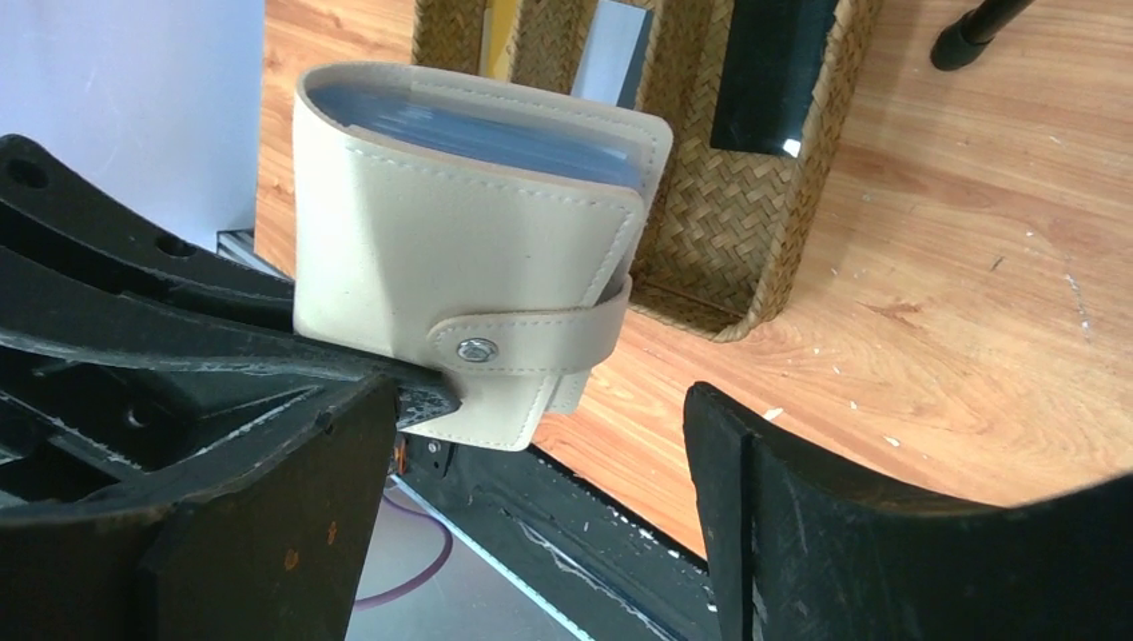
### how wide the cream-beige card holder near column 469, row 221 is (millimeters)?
Something like 79 mm.

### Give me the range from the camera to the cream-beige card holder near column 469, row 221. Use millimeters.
Maybe 123 mm.

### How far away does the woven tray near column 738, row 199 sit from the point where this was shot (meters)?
Somewhere near 0.32 m.

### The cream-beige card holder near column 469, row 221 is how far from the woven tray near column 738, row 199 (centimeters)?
24 cm or so.

